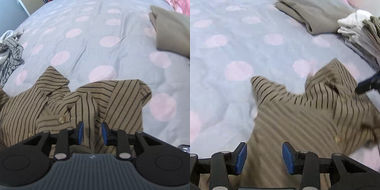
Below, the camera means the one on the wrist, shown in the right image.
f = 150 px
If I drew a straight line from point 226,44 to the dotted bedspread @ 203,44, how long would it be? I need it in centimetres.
I get 7.2 centimetres.
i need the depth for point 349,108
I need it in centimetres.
Somewhere near 28.1 centimetres.
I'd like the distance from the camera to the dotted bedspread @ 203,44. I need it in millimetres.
375 millimetres or so.
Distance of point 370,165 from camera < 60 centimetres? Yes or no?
yes
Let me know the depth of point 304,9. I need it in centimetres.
Around 53.1 centimetres.
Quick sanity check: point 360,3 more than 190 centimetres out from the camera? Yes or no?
no
